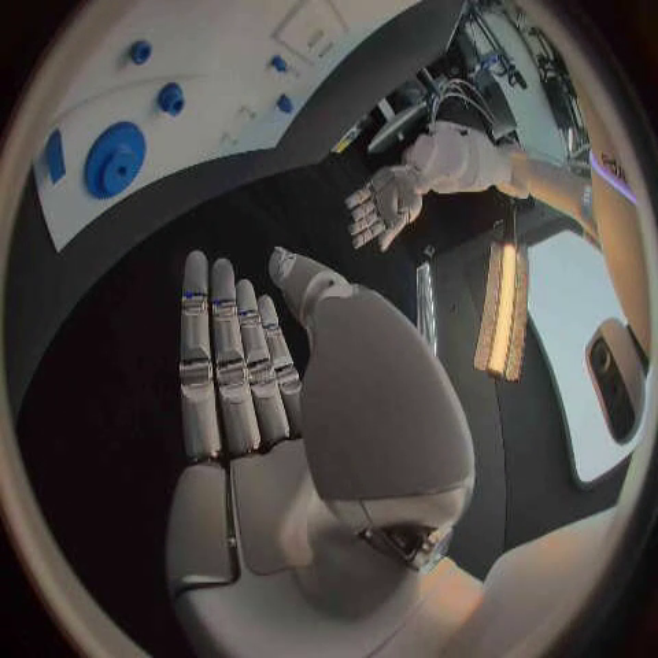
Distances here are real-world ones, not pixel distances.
From the point at (469, 215) to the point at (185, 173) it is 3.523 m.
The distance from the camera to the point at (469, 215) is 2.236 m.
Looking through the camera, the point at (295, 145) is about 0.381 m away.
Of the point at (185, 173) and the point at (198, 184), the shallower in depth is the point at (185, 173).
The direct distance between the point at (198, 184) and the point at (479, 225) works out to 3.528 m.
The point at (298, 148) and the point at (261, 147) are 0.182 m apart.
